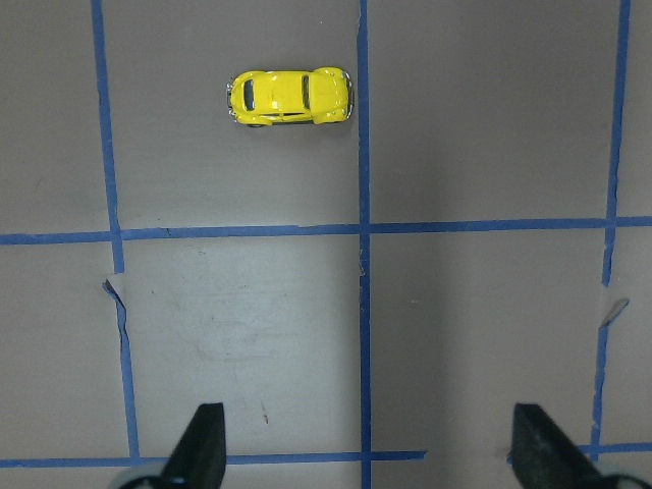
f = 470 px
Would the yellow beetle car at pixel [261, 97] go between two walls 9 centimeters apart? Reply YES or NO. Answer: YES
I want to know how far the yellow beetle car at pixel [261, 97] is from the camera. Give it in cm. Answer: 41.3
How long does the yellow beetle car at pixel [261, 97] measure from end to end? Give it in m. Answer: 0.113
